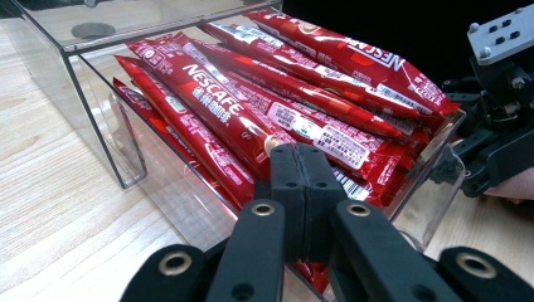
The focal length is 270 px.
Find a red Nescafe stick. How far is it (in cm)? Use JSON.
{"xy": [232, 175], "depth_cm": 9.7}
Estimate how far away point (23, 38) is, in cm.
18.7
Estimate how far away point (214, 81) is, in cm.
13.1
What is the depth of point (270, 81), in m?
0.153
